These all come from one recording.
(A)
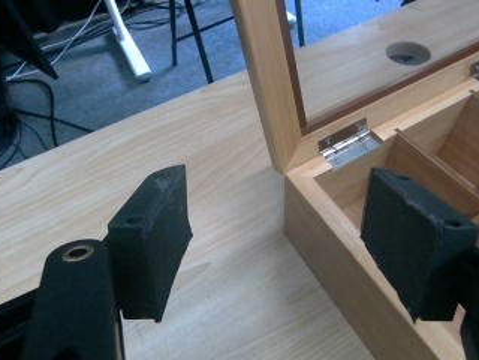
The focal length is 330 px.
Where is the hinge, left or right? Right.
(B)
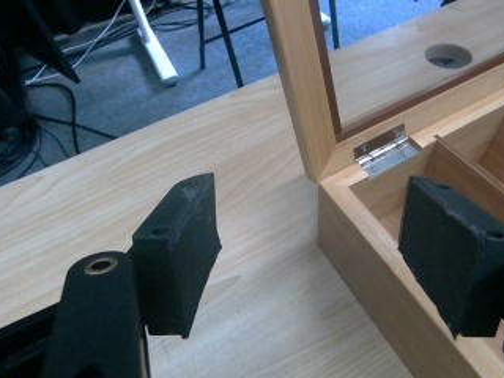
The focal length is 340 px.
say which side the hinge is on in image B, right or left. Right.
